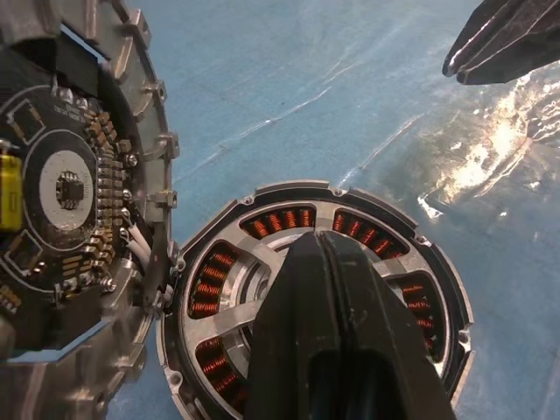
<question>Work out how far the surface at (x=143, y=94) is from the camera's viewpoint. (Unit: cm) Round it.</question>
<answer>9 cm</answer>
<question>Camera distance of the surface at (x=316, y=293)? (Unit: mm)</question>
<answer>66 mm</answer>
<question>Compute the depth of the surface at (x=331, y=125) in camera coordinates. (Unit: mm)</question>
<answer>210 mm</answer>
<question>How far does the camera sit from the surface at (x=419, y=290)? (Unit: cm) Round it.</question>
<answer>11 cm</answer>
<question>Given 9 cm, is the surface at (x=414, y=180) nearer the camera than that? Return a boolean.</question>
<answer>False</answer>
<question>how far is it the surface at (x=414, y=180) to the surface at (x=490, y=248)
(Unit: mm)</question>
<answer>50 mm</answer>
